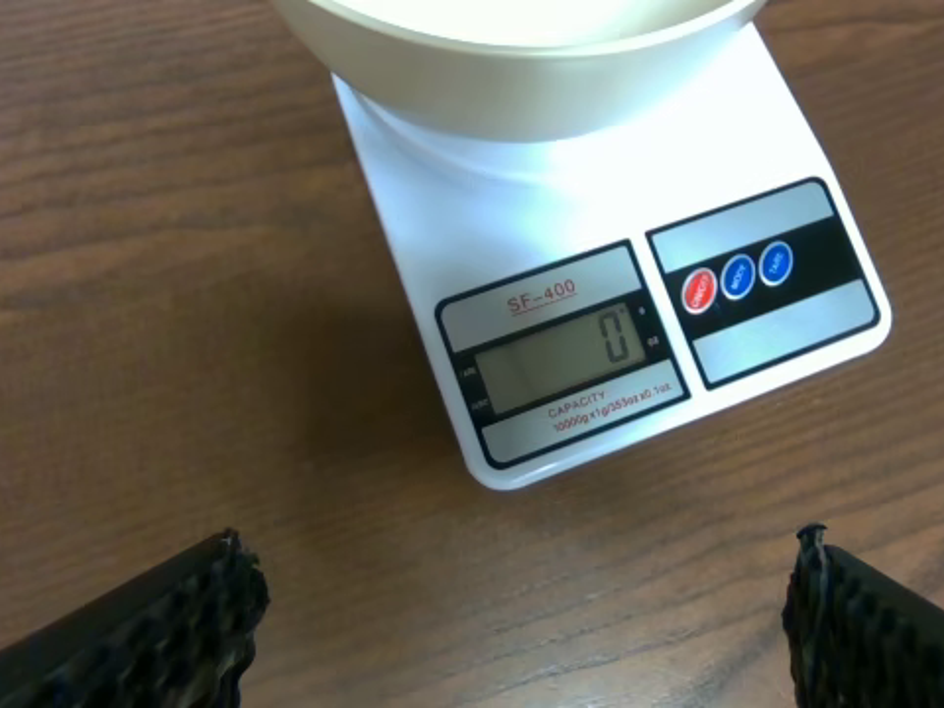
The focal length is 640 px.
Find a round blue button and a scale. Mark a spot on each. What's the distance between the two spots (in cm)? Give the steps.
Round blue button: pixel (775, 256), depth ≈ 21.3 cm
Scale: pixel (636, 268), depth ≈ 20.8 cm
Difference in the image plane ≈ 4.8 cm
Depth difference = 21.3 - 20.8 = 0.5 cm
Straight-line distance = sqrt(difference in the image plane^2 + depth difference^2) = sqrt(4.8^2 + 0.5^2) = 4.8 cm
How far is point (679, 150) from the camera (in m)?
0.217
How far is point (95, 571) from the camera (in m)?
0.193
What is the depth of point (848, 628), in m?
0.082
